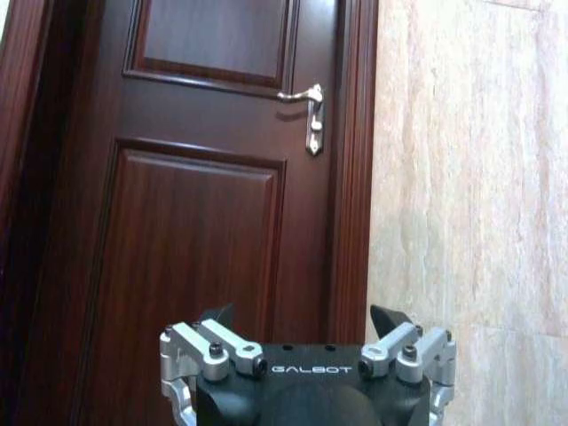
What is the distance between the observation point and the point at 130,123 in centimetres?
78.4

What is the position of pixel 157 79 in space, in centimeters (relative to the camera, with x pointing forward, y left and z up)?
(80.2, 36.4, 28.6)

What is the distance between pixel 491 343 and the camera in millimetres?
660

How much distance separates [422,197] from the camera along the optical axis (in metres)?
0.688

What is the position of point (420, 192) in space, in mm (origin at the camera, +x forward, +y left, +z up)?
(689, -312, 44)

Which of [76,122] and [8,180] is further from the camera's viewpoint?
[76,122]

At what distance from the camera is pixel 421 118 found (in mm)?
712

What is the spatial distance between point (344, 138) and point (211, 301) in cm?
45.1

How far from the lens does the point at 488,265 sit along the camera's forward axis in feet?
2.223

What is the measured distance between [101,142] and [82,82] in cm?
14.1

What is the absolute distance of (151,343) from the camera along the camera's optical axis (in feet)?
2.385

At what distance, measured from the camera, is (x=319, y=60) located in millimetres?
830

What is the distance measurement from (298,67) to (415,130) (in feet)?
1.132

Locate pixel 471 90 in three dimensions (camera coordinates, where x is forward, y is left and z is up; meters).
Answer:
(0.728, -0.461, 0.239)

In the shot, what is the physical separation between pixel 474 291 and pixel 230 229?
23.62 inches

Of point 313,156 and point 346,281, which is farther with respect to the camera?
point 313,156

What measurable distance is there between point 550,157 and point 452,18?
1.174 feet

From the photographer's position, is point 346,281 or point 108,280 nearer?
point 346,281

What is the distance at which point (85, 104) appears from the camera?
0.783 metres

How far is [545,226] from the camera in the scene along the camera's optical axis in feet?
2.282

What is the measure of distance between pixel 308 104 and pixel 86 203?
2.038ft
